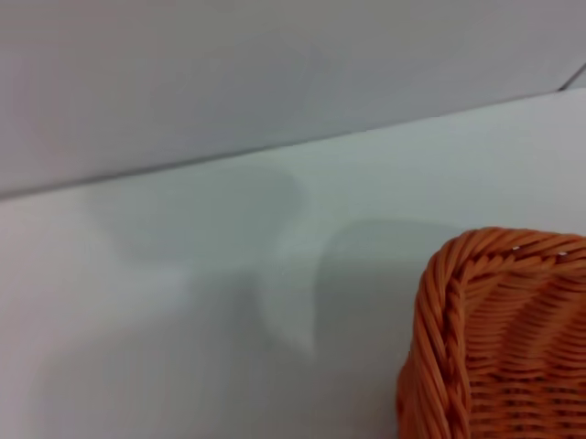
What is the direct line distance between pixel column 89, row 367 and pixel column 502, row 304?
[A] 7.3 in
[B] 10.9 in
[A]
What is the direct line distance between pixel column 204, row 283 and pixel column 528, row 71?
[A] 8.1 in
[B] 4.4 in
[A]
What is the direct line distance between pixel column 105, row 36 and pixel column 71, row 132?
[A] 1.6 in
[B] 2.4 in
[B]
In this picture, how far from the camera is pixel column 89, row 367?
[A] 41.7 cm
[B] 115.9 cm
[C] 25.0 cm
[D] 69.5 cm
[C]
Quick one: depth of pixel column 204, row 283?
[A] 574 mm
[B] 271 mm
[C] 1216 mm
[B]
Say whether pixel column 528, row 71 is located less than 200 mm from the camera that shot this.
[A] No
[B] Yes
[A]
